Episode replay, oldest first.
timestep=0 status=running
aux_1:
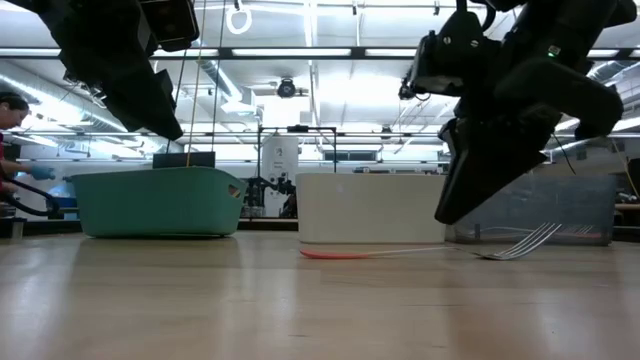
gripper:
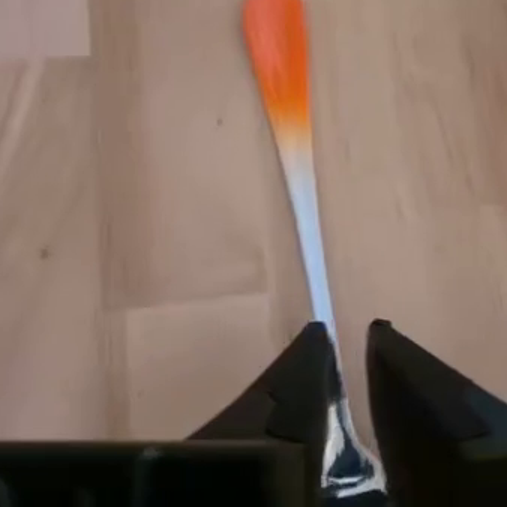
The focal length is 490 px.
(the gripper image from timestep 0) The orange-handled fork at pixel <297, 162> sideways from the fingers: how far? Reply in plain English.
Just about 13 mm to the left.

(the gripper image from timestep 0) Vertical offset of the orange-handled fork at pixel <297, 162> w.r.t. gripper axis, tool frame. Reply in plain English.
Approximately 30 mm up.

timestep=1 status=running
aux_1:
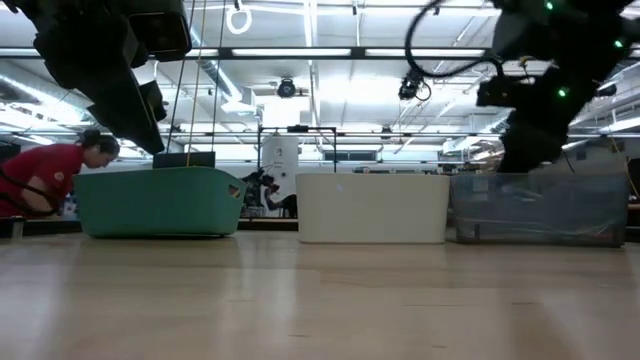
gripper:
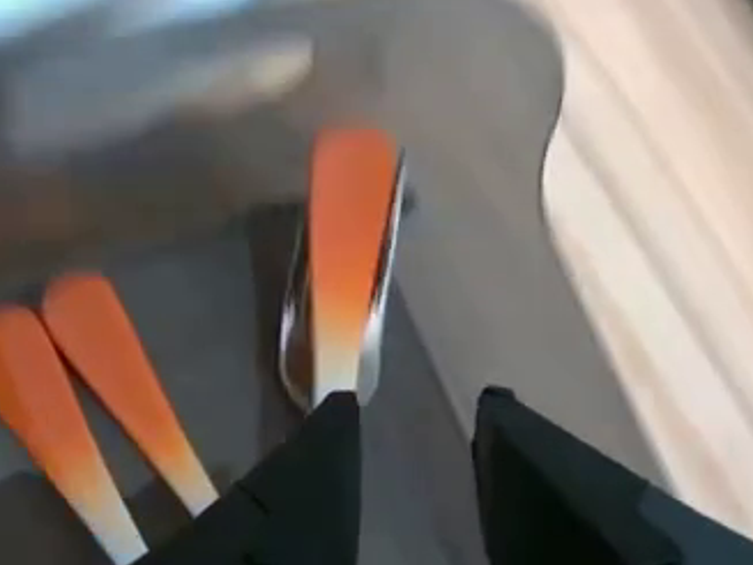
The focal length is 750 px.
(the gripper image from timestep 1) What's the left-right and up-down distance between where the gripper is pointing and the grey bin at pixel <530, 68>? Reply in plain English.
Move 49 mm to the right and 37 mm up.

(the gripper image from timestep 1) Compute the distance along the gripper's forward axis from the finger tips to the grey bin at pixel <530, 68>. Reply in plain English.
166 mm forward.

